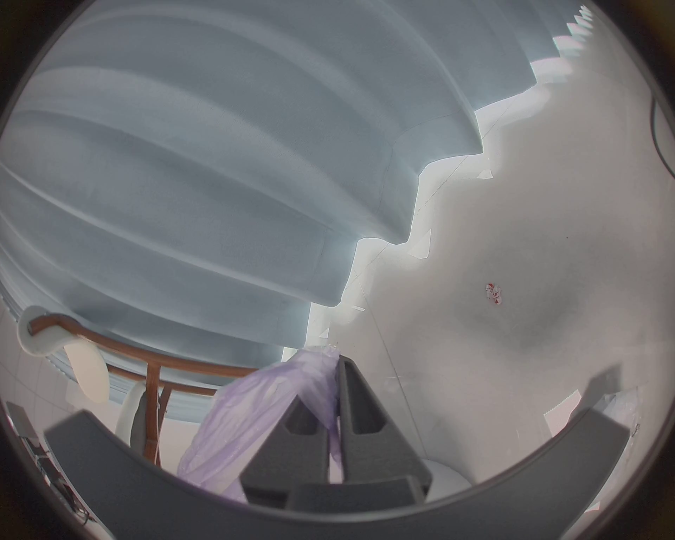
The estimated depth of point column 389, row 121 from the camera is 0.244 m.
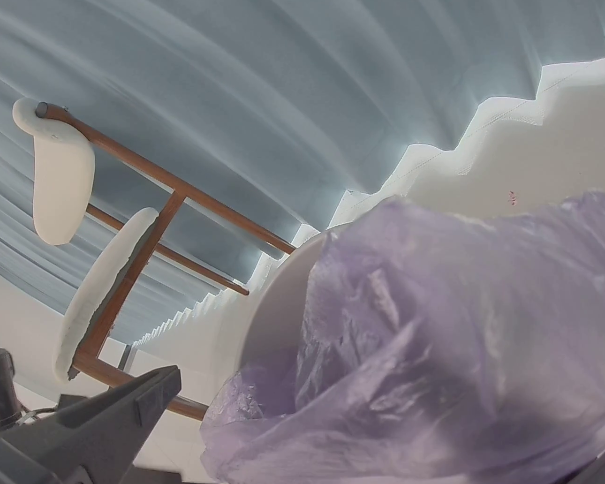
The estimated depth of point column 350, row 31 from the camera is 0.339 m.
